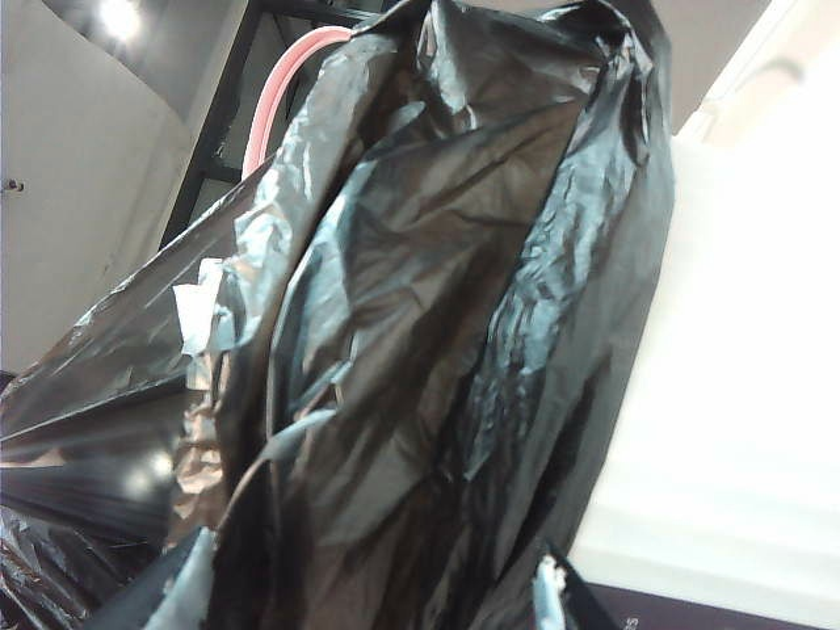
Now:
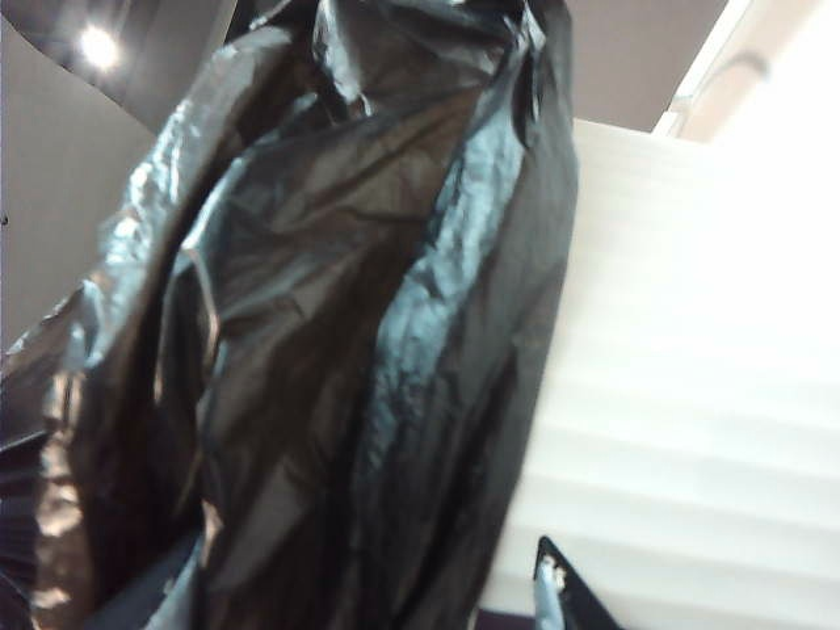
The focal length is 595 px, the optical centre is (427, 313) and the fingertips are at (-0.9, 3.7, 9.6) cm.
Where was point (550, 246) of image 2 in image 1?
[649, 254]
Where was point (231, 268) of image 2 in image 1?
[360, 262]
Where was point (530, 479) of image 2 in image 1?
[613, 462]
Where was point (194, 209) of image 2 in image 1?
[324, 208]
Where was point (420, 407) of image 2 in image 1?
[530, 396]
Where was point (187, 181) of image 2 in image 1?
[318, 182]
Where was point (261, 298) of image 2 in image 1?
[386, 290]
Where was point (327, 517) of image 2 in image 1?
[432, 489]
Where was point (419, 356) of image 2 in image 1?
[530, 350]
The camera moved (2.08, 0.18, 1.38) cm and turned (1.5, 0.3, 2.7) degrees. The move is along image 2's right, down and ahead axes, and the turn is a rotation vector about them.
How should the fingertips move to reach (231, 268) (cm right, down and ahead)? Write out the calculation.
Same point in image 1: (360, 262)
Lens distortion: small
Without the rotation = (360, 262) rotated by (-1.5, -0.3, -2.7) degrees = (355, 281)
Parallax in x = 355 - 231 = 124 px
Pixels from centre = 355 - 427 = -72 px
Depth = (focal length * move right - pixels from centre * move ahead) / parallax = (595 * 2.08 - (-72) * 1.38) / 124 = (1237.6 - (-99.36)) / 124 = 1336.96 / 124 = 10.8 cm
Right of the camera = (x - centre x) * depth / focal length = (231 - 427) * 10.8 / 595 = -3.6 cm
Down from the camera = (y - centre y) * depth / focal length = (268 - 313) * 10.8 / 595 = -0.8 cm
From the fingertips = (right, down, depth) - fingertips = (-3.6, -0.8, 10.8) - (-0.9, 3.7, 9.6) = (-2.7, -4.5, 1.2) cm
Is that point where the fingertips would close? no
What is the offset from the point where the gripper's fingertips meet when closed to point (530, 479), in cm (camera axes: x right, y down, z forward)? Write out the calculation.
Same point in image 1: (613, 462)
Lens distortion: small
Without the rotation = (613, 462) rotated by (-1.5, -0.3, -2.7) degrees = (618, 469)
Parallax in x = 618 - 530 = 88 px
Pixels from centre = 618 - 427 = 191 px
Depth = (focal length * move right - pixels from centre * move ahead) / parallax = (595 * 2.08 - 191 * 1.38) / 88 = (1237.6 - 263.58) / 88 = 974.02 / 88 = 11.1 cm
Right of the camera = (x - centre x) * depth / focal length = (530 - 427) * 11.1 / 595 = 1.9 cm
Down from the camera = (y - centre y) * depth / focal length = (479 - 313) * 11.1 / 595 = 3.1 cm
From the fingertips = (right, down, depth) - fingertips = (1.9, 3.1, 11.1) - (-0.9, 3.7, 9.6) = (2.8, -0.6, 1.5) cm
Is that point where the fingertips would close? no
